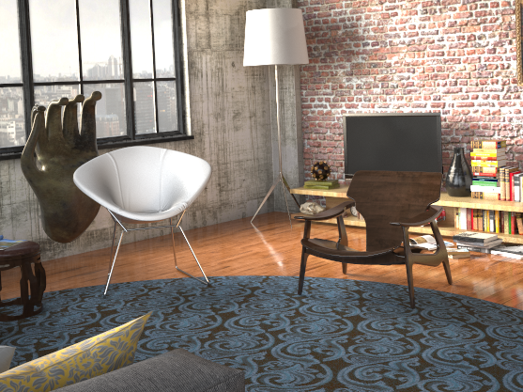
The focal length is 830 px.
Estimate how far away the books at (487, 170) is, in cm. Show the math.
Edge pixels: (472, 168), (500, 166)
True size ≈ 25.6 cm
Size in pixels = √((500 - 472)² + (168 - 166)²) = 28 px
Depth = focal length × true size / size in pixels = 830 × 25.6 / 28 = 758.9 cm
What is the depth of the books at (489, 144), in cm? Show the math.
Edge pixels: (471, 144), (506, 143)
True size ≈ 31.5 cm
Size in pixels = √((506 - 471)² + (144 - 143)²) = 35 px
Depth = focal length × true size / size in pixels = 830 × 31.5 / 35 = 747.0 cm
